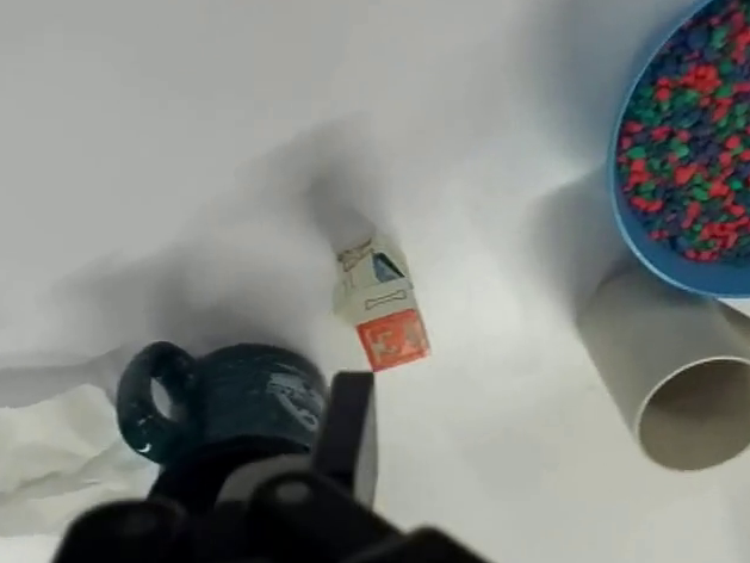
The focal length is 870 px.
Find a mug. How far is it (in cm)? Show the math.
Pixel: (701, 390)
Opposite edges: (637, 441), (717, 300)
Apparent size = √((717 - 637)² + (441 - 300)²) = 162 px
Physical size ≈ 9.1 cm
Distance = focal length × physical size / apparent size = 870 × 9.1 / 162 = 48.9 cm
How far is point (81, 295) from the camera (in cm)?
48.0
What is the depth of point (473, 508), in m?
0.615
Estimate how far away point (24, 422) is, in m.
0.501
